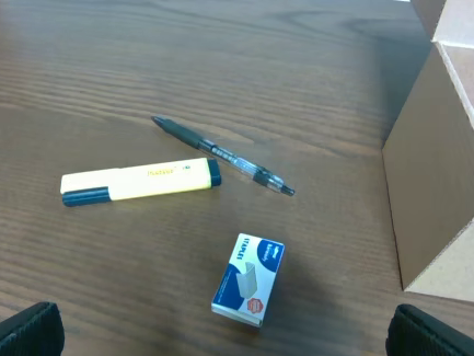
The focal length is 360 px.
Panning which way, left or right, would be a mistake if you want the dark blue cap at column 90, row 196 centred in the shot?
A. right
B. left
A
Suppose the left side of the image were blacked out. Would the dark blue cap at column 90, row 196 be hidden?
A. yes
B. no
A
